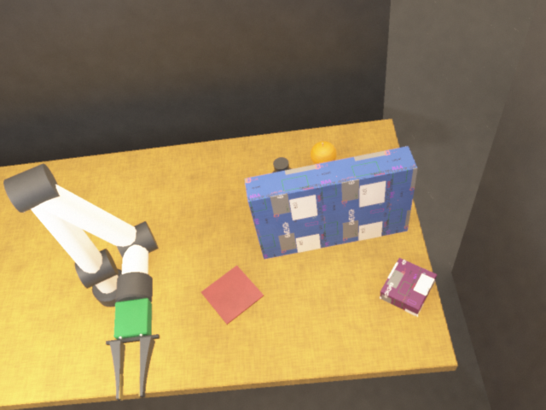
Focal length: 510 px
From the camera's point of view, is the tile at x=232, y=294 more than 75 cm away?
Yep
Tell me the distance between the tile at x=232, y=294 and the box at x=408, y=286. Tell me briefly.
It comes to 33.8 cm.
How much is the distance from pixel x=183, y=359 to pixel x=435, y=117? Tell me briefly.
Best guess: 184.2 cm.
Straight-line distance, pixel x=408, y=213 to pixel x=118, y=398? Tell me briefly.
Somewhere around 61.4 cm.
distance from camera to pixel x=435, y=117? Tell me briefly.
Roughly 238.7 cm from the viewpoint.
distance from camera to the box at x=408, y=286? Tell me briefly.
Close to 94.9 cm.
